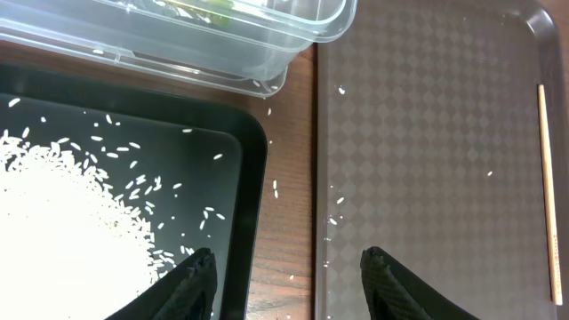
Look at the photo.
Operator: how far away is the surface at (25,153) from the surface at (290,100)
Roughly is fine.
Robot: 18 cm.
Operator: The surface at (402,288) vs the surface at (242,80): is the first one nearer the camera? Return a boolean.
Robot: True
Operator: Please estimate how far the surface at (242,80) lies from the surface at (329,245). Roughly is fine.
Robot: 15 cm.
